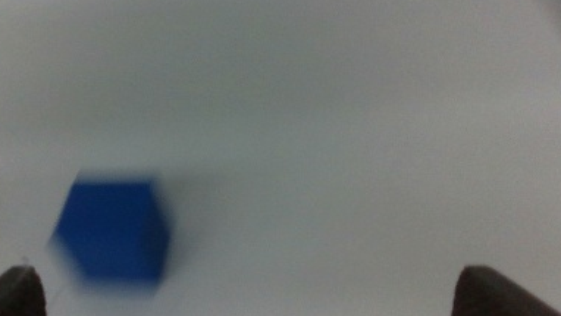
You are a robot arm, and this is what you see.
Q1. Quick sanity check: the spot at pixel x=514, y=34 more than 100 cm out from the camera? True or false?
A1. False

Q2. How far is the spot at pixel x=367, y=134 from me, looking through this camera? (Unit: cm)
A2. Approximately 45.9 cm.

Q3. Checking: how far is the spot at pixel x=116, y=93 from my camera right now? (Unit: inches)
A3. That's 20.4 in.

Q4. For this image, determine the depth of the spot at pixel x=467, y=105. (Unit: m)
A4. It's about 0.473 m away.

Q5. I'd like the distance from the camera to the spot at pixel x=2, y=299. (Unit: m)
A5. I'd say 0.097 m.

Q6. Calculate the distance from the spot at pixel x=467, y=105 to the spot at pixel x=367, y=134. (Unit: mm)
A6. That's roughly 73 mm.

